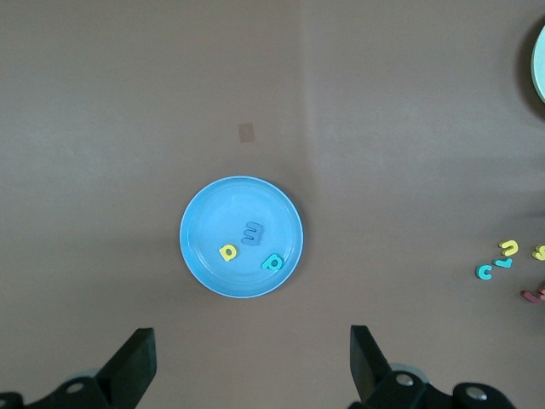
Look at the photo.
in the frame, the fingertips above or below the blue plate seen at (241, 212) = below
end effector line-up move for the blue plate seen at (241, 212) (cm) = left 5 / up 2
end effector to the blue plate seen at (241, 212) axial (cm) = 38
